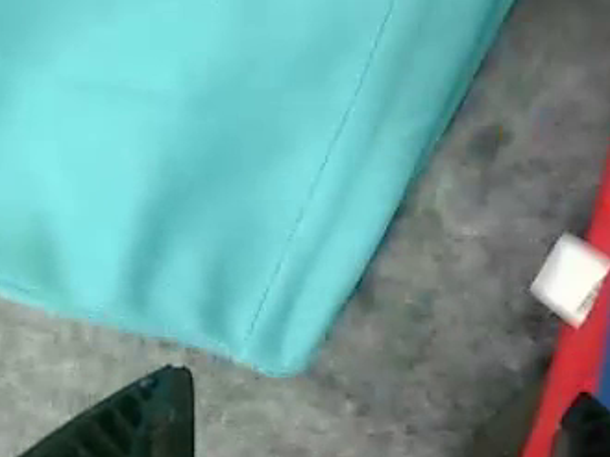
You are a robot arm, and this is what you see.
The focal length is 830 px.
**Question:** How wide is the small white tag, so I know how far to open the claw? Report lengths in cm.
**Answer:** approx. 1.3 centimetres

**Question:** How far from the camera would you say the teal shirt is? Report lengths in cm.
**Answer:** approx. 16.5 centimetres

